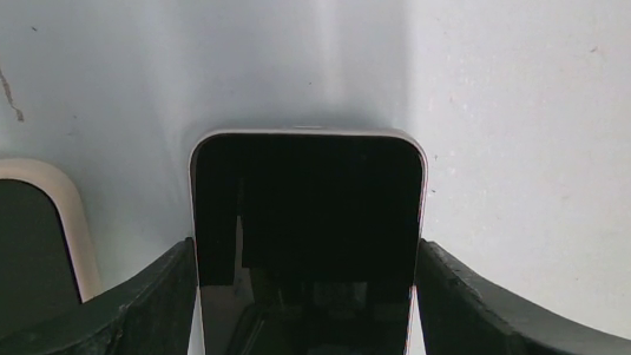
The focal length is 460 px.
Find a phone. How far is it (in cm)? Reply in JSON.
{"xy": [308, 214], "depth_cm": 14.5}
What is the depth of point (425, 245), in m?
0.141
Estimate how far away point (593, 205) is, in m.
0.169
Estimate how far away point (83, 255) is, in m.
0.140
